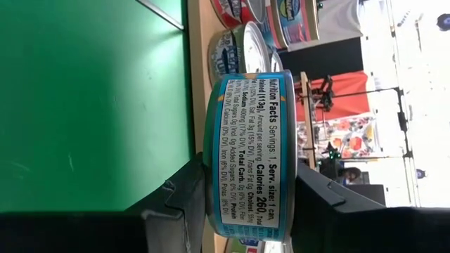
1. Before the grasp: does the blue-labelled tin fit within a 80 mm grip aperture? True or false?
True
2. how long the blue-labelled tin in real life
Reply in plain English.
I'd guess 68 mm.
3. What's the range from the camera to the blue-labelled tin? Reply in plain English.
82 mm or so.
